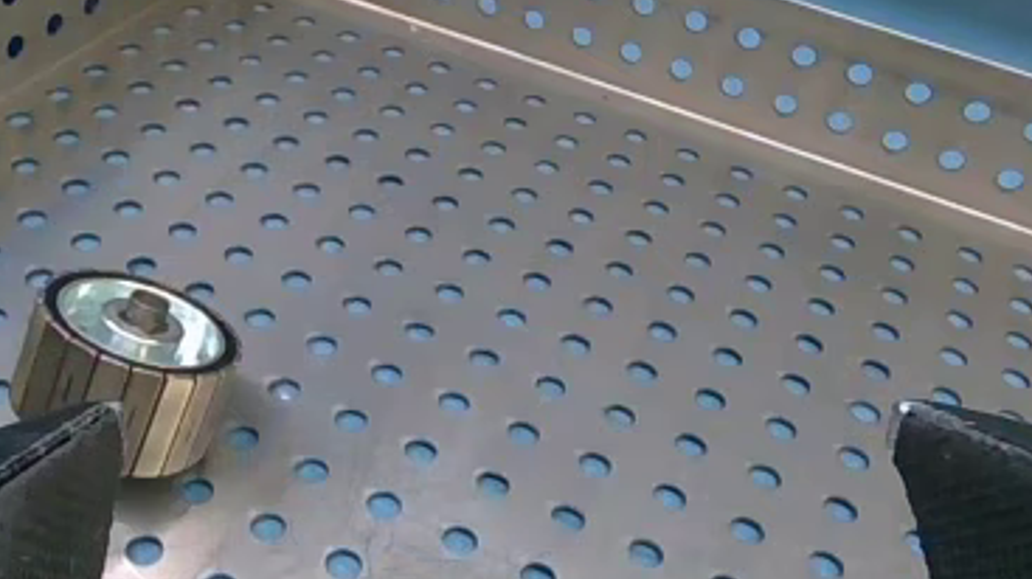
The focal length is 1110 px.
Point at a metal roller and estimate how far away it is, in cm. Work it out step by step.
Location: (116, 335)
Endpoints: (32, 322), (220, 416)
Apparent span = √((220 - 32)² + (416 - 322)²) = 210 px
Actual span ≈ 3.6 cm
Depth = focal length × actual span / apparent span = 1110 × 3.6 / 210 = 19.0 cm
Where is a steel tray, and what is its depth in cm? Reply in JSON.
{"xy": [583, 237], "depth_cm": 27.0}
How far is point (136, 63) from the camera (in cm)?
30.6
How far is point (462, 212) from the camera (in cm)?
27.2
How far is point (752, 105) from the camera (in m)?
0.311
